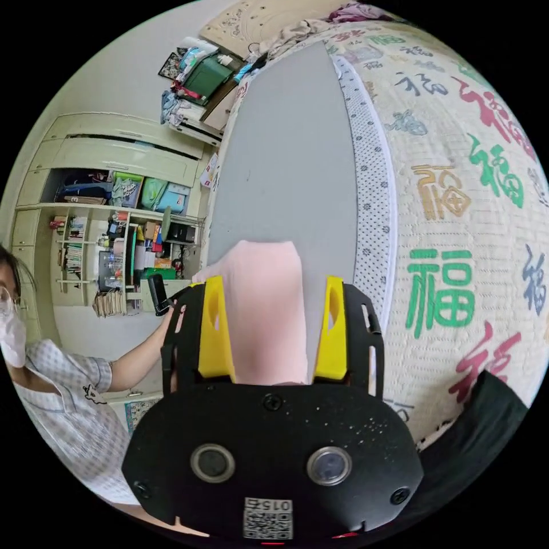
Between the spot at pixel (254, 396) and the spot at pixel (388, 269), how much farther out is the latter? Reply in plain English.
0.123 m farther.

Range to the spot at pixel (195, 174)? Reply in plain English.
Looks like 1.788 m.

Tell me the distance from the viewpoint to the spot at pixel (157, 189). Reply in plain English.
Maybe 1.486 m.

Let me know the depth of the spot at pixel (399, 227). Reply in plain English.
Roughly 0.160 m.

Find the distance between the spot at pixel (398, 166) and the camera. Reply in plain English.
It's roughly 0.148 m from the lens.

